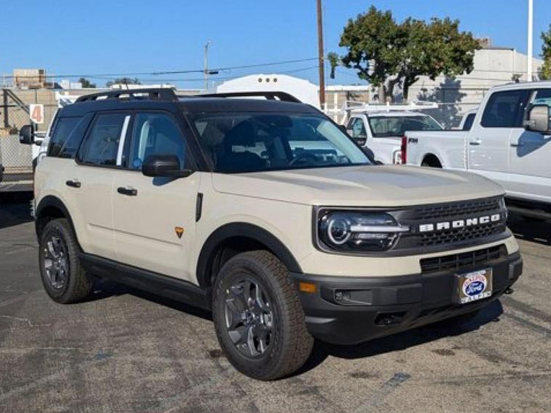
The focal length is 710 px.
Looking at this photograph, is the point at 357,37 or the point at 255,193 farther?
the point at 357,37

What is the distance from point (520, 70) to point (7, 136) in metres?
38.6

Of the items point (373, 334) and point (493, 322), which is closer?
point (373, 334)

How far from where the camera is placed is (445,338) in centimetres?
547

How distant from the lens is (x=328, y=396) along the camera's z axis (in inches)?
171

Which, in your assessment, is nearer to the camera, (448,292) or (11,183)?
(448,292)

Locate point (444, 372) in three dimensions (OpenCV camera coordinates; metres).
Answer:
(1.12, 1.10, 4.76)

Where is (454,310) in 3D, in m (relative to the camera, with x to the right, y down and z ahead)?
(1.11, 0.64, 4.46)

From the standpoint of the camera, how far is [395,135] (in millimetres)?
15182

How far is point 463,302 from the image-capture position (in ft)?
14.3

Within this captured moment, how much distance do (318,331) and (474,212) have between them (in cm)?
131

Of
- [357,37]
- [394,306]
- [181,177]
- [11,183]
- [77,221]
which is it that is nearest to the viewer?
[394,306]

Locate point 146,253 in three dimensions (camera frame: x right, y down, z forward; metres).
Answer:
(-0.98, 0.36, 5.37)

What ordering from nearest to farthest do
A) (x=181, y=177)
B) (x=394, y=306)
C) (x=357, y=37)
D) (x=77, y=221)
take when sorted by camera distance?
(x=394, y=306), (x=181, y=177), (x=77, y=221), (x=357, y=37)

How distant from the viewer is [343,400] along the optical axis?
4295mm

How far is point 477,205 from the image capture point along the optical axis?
462 cm

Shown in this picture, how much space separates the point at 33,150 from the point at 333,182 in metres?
16.3

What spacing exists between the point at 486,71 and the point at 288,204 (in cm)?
4895

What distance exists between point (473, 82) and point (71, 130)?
45.3 meters

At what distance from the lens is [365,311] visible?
13.3ft

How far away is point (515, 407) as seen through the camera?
4.21 m

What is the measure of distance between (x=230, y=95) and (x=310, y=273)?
250 centimetres

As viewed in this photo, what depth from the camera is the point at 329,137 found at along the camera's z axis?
5890 millimetres
